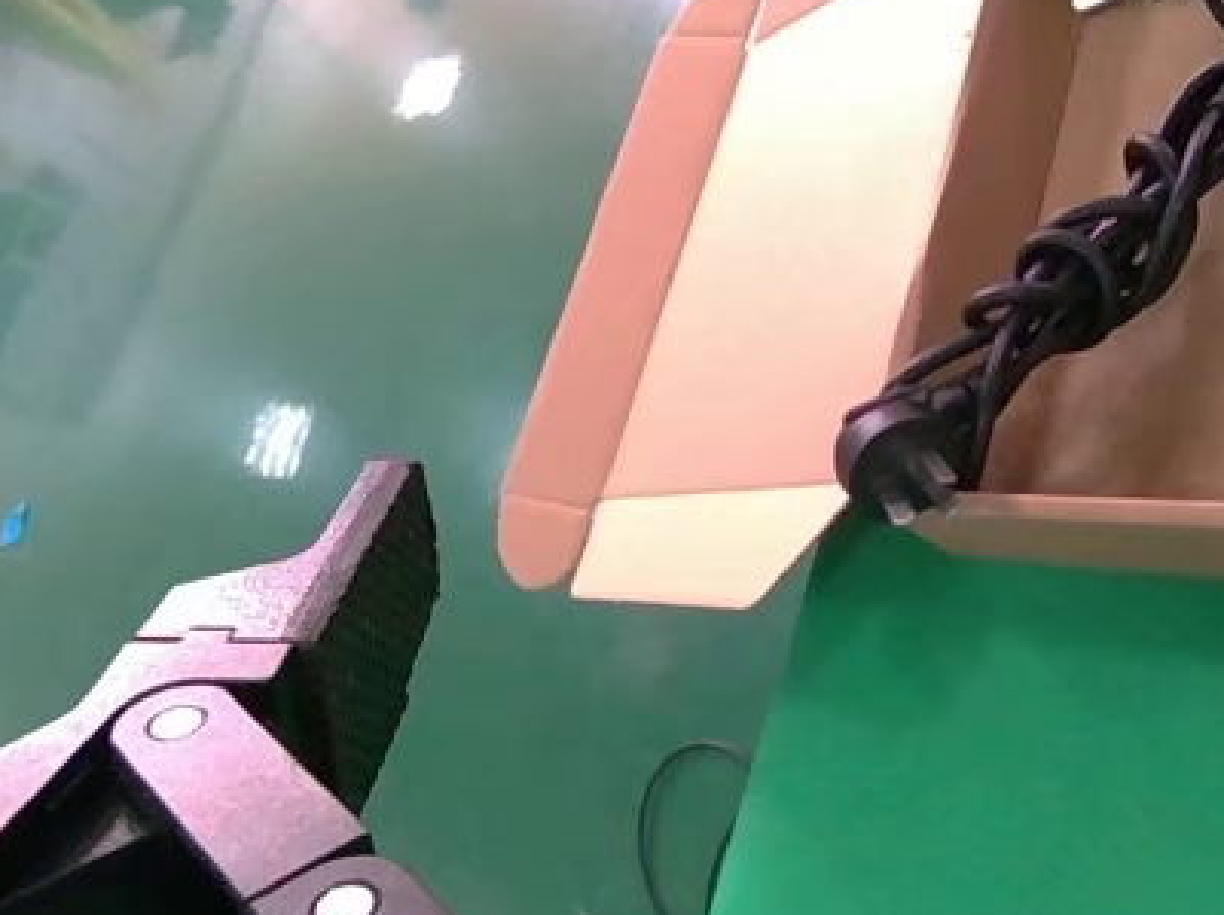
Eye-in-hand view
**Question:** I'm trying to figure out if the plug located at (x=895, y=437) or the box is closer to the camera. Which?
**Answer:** the plug

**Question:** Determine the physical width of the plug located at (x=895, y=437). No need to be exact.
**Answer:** approx. 3 centimetres

